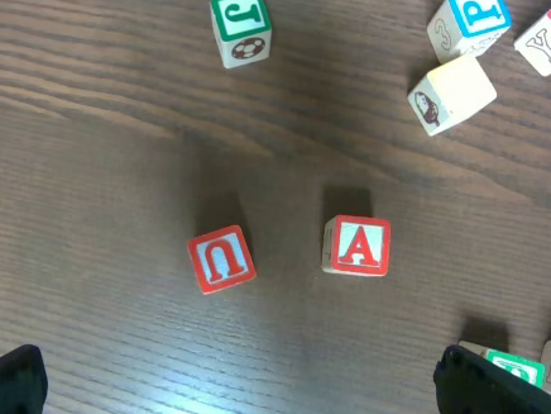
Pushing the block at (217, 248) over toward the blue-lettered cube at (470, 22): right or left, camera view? Right
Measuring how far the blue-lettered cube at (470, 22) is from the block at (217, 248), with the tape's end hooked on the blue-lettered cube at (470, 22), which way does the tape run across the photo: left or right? Left
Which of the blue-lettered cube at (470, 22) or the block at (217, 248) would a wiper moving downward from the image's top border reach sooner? The blue-lettered cube
